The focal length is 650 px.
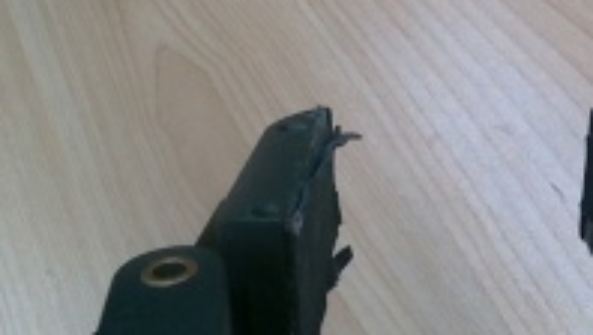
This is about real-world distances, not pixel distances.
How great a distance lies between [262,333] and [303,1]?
18.1cm

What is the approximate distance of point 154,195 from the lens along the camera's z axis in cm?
22.4

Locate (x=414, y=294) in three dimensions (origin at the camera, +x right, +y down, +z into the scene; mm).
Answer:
(34, 36, 183)

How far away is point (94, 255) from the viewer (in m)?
0.222

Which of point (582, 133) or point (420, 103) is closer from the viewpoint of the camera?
point (582, 133)

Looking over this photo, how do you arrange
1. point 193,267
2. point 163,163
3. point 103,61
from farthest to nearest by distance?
point 103,61
point 163,163
point 193,267

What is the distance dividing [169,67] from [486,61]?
11.4 centimetres

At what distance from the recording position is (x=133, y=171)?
23.1 centimetres

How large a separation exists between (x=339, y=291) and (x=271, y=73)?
8.2 centimetres

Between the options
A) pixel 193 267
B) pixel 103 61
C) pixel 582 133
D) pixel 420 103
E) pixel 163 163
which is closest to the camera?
pixel 193 267

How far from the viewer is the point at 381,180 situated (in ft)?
0.656

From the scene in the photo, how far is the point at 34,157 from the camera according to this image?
0.246 metres

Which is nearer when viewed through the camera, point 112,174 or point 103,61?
point 112,174

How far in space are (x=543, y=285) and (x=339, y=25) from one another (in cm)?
11.4

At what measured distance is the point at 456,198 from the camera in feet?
0.623

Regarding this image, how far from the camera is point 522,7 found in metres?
0.210

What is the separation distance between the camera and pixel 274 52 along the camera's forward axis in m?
0.233

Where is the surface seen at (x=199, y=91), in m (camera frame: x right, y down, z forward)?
(-0.033, -0.027, 0.236)

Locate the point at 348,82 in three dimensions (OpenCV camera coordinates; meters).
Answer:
(0.018, -0.029, 0.219)

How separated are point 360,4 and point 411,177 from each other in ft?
0.234

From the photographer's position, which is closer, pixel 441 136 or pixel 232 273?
pixel 232 273

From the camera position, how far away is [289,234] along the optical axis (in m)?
0.074

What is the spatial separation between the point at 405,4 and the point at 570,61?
0.061 metres
